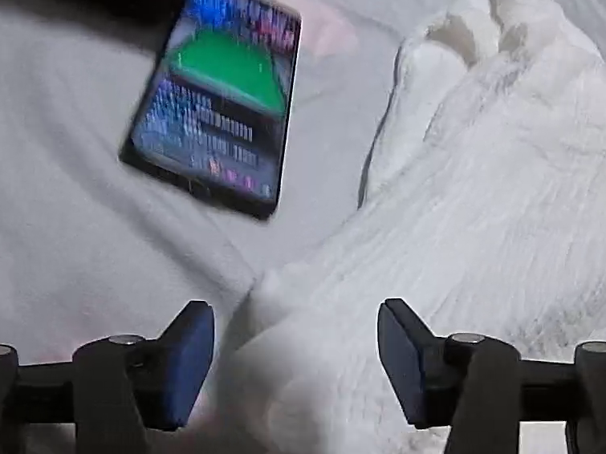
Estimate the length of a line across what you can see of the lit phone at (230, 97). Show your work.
True size: about 7.3 cm
Endpoints: (154, 66), (288, 121)
Apparent size = sqrt((288 - 154)^2 + (121 - 66)^2) = 145 px
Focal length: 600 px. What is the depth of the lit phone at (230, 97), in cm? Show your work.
Depth = focal length * true size / apparent size = 600 * 7.3 / 145 = 30.2 cm
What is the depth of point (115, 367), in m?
0.09
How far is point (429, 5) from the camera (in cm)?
51.7
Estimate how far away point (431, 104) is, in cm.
37.7
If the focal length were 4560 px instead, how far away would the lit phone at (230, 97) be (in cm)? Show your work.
Depth = focal length * true size / apparent size = 4560 * 7.3 / 145 = 229.6 cm
